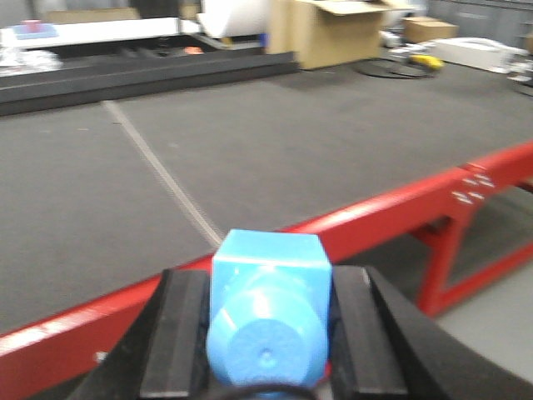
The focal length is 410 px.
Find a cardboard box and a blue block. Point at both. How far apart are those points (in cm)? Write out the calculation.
Cardboard box: at (333, 30), depth ~ 161.7 cm
Blue block: at (268, 267), depth ~ 10.5 cm
Difference in the image plane ~ 68.5 cm
Depth difference = 161.7 - 10.5 = 151.2 cm
Straight-line distance = sqrt(difference in the image plane**2 + depth difference**2) = sqrt(68.5**2 + 151.2**2) = 166.0 cm
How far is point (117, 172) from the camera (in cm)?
92.5
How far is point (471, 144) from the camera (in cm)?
104.3
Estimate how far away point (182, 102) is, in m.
1.34
